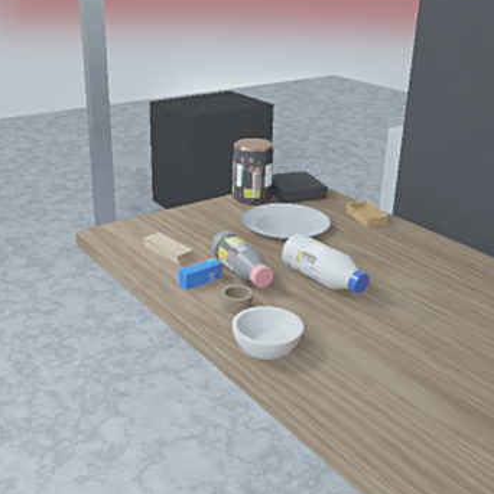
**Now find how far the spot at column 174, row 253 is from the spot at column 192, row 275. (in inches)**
3

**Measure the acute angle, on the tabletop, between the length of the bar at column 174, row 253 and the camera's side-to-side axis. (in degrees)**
46

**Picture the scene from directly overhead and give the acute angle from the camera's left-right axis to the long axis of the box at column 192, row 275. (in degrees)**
39

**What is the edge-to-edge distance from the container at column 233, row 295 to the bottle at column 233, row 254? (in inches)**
1

